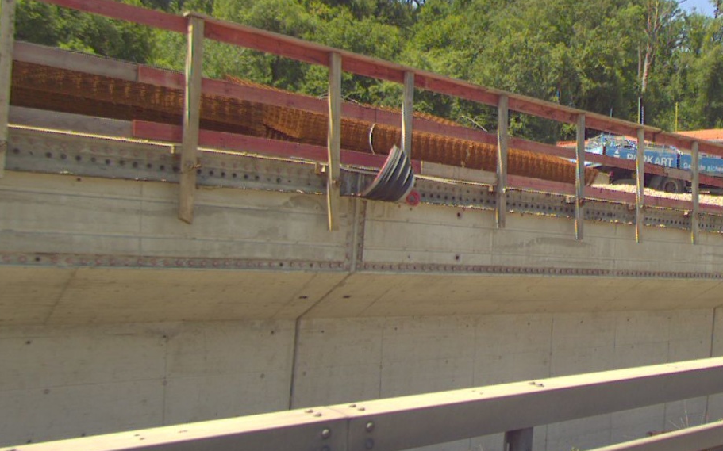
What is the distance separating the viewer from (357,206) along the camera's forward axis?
368 inches

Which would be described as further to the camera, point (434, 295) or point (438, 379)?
point (438, 379)

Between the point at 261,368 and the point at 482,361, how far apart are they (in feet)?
12.1

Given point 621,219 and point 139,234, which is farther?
point 621,219

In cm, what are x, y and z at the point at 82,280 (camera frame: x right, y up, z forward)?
(-261, -52, 799)

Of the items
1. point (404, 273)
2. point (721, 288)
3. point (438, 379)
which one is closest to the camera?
point (404, 273)

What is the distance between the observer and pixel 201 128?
8.11m

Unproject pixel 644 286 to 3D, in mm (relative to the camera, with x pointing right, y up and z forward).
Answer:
(4895, -1014, 13074)

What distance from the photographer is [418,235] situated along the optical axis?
9.88 metres

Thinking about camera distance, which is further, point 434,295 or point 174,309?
point 434,295

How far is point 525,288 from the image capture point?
454 inches

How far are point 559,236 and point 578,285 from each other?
1166mm

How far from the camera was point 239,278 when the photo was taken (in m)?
8.70

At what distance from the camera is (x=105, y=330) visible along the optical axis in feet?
29.4

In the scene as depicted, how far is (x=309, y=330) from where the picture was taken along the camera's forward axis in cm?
1032

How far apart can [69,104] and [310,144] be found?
2357 millimetres

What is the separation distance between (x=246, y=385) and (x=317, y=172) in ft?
8.91

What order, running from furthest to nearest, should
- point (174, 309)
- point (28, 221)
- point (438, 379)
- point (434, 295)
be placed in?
1. point (438, 379)
2. point (434, 295)
3. point (174, 309)
4. point (28, 221)

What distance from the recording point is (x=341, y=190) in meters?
9.09

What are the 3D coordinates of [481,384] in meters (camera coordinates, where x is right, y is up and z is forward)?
(1.86, -2.37, 11.99)

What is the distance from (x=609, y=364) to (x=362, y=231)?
6.64m

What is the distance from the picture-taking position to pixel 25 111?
7369 mm

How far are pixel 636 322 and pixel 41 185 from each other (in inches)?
415
